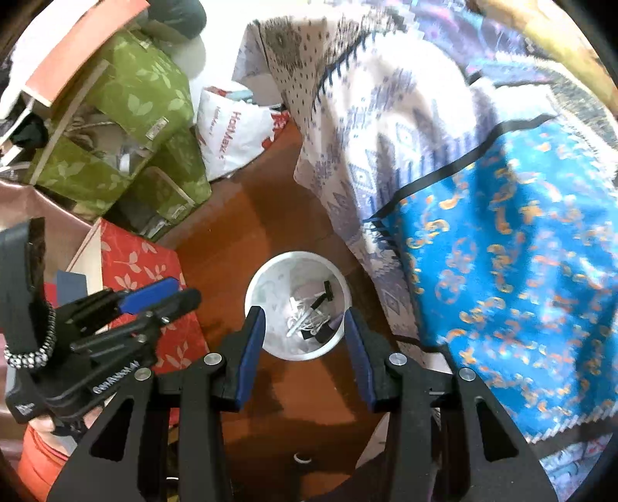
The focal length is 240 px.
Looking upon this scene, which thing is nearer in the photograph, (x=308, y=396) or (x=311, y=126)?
(x=311, y=126)

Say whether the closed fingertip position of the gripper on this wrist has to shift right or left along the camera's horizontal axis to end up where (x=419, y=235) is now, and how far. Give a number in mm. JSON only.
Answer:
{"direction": "right", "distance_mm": 78}

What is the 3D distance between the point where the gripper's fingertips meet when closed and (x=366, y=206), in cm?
10.6

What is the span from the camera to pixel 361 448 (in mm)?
427

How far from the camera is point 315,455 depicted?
452 mm

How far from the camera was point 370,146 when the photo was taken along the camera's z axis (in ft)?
0.513

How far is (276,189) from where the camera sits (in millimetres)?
699

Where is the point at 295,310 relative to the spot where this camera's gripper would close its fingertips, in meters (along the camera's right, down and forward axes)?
(-0.015, 0.092, 0.420)

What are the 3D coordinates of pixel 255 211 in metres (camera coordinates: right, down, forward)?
(-0.137, -0.133, 0.696)

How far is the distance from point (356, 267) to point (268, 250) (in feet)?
0.795

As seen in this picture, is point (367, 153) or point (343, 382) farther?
point (343, 382)

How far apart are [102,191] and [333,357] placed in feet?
2.336

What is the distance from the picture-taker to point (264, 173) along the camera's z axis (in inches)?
28.86

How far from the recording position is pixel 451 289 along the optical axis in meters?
0.134

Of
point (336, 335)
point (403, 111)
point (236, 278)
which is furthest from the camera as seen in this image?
point (236, 278)

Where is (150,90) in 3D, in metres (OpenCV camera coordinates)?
(-0.307, -0.337, 0.323)

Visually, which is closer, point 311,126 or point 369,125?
point 369,125

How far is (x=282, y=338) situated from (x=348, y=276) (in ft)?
0.701

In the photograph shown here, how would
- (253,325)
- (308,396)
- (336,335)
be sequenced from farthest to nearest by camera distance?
(308,396)
(336,335)
(253,325)

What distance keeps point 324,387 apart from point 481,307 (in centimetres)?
47.8

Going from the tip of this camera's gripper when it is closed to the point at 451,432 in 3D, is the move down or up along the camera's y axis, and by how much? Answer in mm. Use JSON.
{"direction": "down", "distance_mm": 20}

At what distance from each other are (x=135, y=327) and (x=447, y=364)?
0.215 metres

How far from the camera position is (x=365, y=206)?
0.183 metres

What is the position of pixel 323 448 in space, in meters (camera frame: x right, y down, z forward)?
(0.055, 0.486, 0.454)

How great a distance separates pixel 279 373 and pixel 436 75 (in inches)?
24.31

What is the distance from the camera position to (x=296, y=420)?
19.48 inches

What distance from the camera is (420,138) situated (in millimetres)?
130
